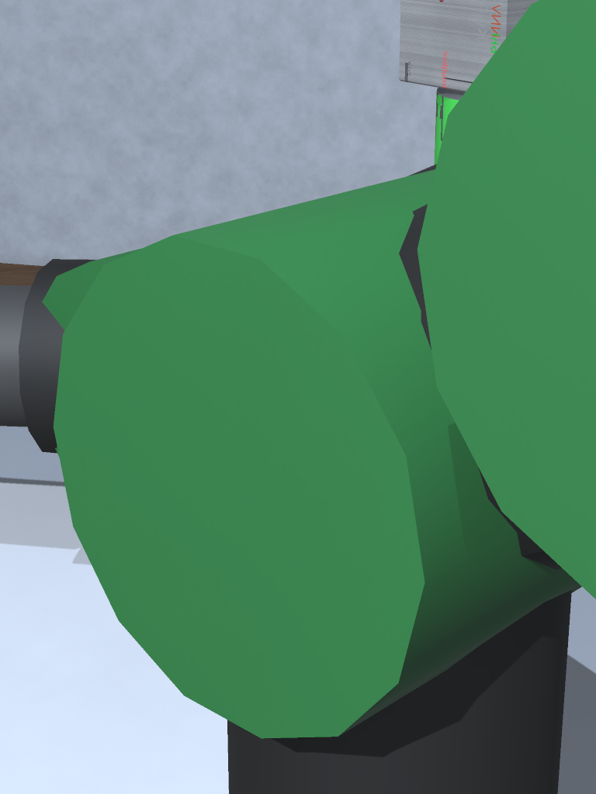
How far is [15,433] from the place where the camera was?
787 millimetres

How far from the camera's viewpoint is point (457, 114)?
9.13 inches

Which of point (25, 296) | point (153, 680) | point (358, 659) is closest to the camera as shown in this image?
point (358, 659)

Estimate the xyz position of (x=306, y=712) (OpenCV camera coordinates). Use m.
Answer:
(0.002, 0.061, 0.294)

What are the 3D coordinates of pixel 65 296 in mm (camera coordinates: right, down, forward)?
(-87, -37, 567)

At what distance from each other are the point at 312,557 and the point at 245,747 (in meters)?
0.080

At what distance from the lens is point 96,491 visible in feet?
1.061

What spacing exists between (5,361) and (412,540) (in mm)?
353

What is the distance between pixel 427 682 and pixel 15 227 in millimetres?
3529

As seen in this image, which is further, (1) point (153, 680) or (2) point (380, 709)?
(1) point (153, 680)

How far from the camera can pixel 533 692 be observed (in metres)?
0.326

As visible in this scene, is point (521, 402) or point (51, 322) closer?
point (521, 402)

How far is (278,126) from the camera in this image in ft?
11.404

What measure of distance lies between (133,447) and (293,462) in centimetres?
4.6

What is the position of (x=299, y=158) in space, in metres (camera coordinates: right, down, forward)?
(0.003, -0.547, 3.490)

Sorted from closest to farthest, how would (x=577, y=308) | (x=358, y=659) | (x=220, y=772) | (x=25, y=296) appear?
(x=577, y=308), (x=358, y=659), (x=220, y=772), (x=25, y=296)

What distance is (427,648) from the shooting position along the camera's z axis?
276 mm

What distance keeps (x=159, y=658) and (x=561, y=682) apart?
0.090m

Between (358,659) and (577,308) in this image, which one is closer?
(577,308)

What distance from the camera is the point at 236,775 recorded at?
352mm

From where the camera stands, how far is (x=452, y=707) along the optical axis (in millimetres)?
316

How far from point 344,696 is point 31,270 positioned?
351.3cm

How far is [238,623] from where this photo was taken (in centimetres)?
30.2
